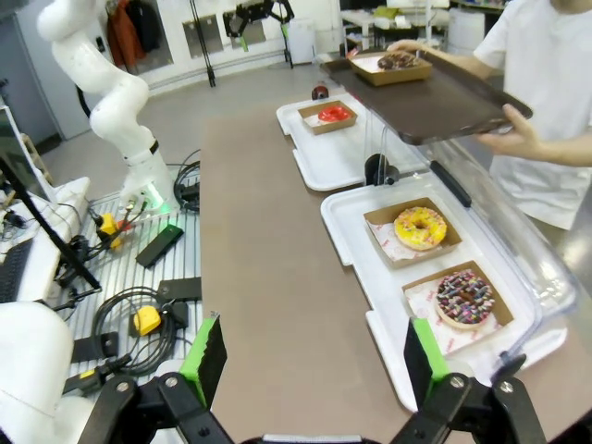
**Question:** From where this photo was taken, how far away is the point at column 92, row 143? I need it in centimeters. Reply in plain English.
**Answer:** From the lens, the point at column 92, row 143 is about 323.5 cm away.

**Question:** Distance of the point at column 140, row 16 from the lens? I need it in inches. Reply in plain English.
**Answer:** In this image, the depth of the point at column 140, row 16 is roughly 127.6 in.

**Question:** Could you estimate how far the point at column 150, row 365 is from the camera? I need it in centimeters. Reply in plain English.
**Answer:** The z-distance from the camera to the point at column 150, row 365 is 63.2 cm.

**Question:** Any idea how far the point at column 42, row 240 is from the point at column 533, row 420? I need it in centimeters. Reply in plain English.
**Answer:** Measured in 3D, the distance from the point at column 42, row 240 to the point at column 533, row 420 is 123.2 cm.

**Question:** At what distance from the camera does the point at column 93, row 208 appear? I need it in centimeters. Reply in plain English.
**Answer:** The camera sees the point at column 93, row 208 at a depth of 105.2 cm.

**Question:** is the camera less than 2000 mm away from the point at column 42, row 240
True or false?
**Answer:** True

